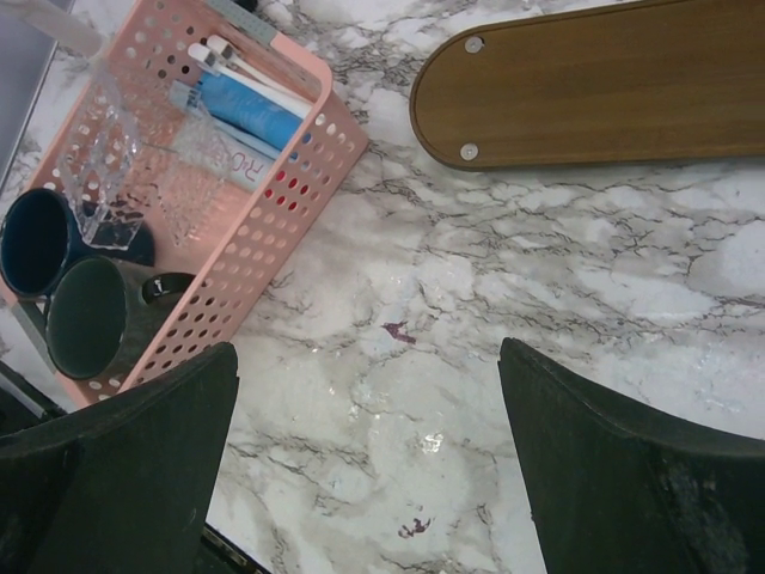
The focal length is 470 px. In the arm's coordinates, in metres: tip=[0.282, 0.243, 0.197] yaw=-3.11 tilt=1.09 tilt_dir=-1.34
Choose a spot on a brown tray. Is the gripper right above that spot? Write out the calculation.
Brown tray: at (658, 78)
Going straight down, the gripper lands at: (478, 365)
Offset right in the picture ≈ 0.121 m
Offset up in the picture ≈ 0.161 m
Picture right, in the arm's axes = (cos(yaw), sin(yaw)) = (cos(-3.11), sin(-3.11)) = (-1.000, -0.032)
Picture up, in the arm's axes = (-sin(yaw), cos(yaw)) = (0.032, -1.000)
Move = offset right × picture right + offset up × picture up = 0.121 × (-1.000, -0.032) + 0.161 × (0.032, -1.000) = (-0.116, -0.165) m
Goal = tip + move = (0.282, 0.243) + (-0.116, -0.165) = (0.166, 0.078) m
Length of the move = √((-0.116)² + (-0.165)²) = 0.202 m
Lined up (within 0.02 m)? 0.202 ≥ 0.02, so no
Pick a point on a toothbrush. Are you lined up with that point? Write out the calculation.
Toothbrush: at (200, 53)
Going straight down, the gripper lands at: (478, 365)
Offset right in the picture ≈ -0.216 m
Offset up in the picture ≈ 0.270 m
Picture right, in the arm's axes = (cos(yaw), sin(yaw)) = (cos(-3.11), sin(-3.11)) = (-1.000, -0.032)
Picture up, in the arm's axes = (-sin(yaw), cos(yaw)) = (0.032, -1.000)
Move = offset right × picture right + offset up × picture up = -0.216 × (-1.000, -0.032) + 0.270 × (0.032, -1.000) = (0.225, -0.263) m
Goal = tip + move = (0.282, 0.243) + (0.225, -0.263) = (0.507, -0.020) m
Length of the move = √(0.225² + (-0.263)²) = 0.346 m
Lined up (within 0.02 m)? 0.346 ≥ 0.02, so no
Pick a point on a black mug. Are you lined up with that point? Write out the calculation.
Black mug: at (110, 305)
Going straight down, the gripper lands at: (478, 365)
Offset right in the picture ≈ -0.241 m
Offset up in the picture ≈ 0.046 m
Picture right, in the arm's axes = (cos(yaw), sin(yaw)) = (cos(-3.11), sin(-3.11)) = (-1.000, -0.032)
Picture up, in the arm's axes = (-sin(yaw), cos(yaw)) = (0.032, -1.000)
Move = offset right × picture right + offset up × picture up = -0.241 × (-1.000, -0.032) + 0.046 × (0.032, -1.000) = (0.242, -0.038) m
Goal = tip + move = (0.282, 0.243) + (0.242, -0.038) = (0.524, 0.205) m
Length of the move = √(0.242² + (-0.038)²) = 0.245 m
Lined up (within 0.02 m)? 0.245 ≥ 0.02, so no
